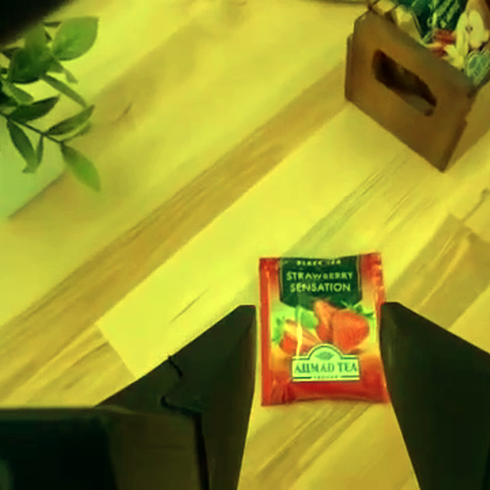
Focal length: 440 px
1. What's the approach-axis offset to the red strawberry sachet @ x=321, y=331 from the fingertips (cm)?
9.8 centimeters
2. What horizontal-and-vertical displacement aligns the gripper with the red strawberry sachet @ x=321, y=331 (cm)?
right: 1.0 centimeters, down: 5.9 centimeters
